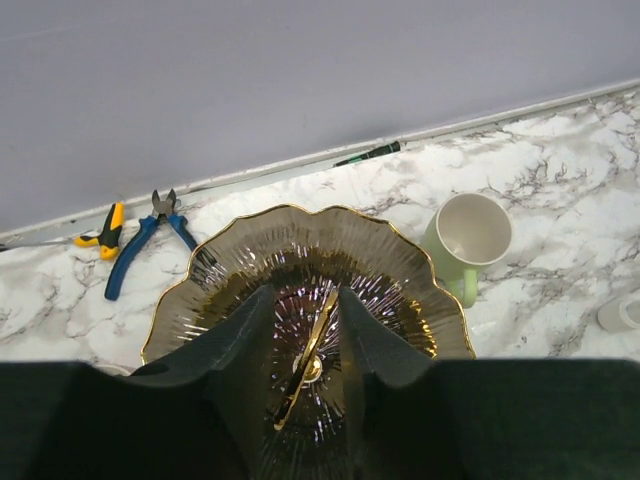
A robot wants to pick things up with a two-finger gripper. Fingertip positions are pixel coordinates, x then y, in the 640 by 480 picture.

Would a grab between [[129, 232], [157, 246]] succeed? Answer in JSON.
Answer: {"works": true}

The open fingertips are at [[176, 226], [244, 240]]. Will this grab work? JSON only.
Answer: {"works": false, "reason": "finger_hits_object"}

